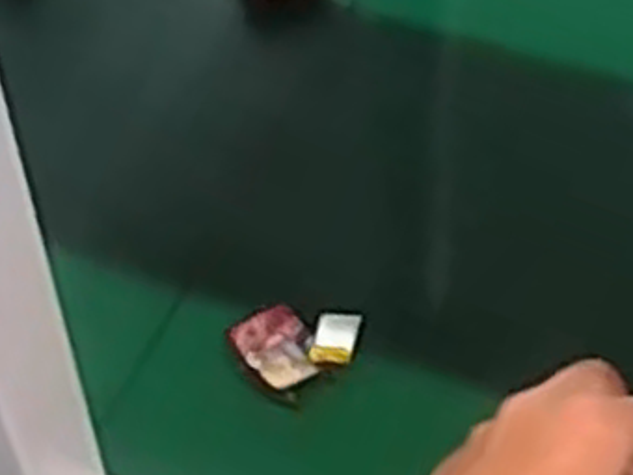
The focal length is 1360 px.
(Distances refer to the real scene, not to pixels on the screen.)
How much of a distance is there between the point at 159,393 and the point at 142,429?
19 mm

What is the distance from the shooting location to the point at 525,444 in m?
0.445

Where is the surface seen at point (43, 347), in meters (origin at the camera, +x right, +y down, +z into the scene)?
(-0.090, 0.036, 0.450)

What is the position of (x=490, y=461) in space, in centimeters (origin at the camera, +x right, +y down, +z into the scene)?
(5.6, 7.2, 44.5)

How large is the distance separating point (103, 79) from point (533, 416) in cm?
36.0

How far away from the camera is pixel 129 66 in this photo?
28.80 inches

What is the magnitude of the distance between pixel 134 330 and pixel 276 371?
2.59 inches

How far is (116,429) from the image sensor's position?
1.804 ft

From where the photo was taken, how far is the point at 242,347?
56.6cm

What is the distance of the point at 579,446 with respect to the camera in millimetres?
440

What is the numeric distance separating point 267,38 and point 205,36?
0.151 ft

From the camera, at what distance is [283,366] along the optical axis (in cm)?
56.5

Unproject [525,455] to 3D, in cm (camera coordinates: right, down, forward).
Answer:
(6.7, 7.0, 44.1)

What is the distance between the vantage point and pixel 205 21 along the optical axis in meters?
0.745

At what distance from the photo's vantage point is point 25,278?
1.389ft

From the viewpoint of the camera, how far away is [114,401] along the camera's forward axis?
556mm
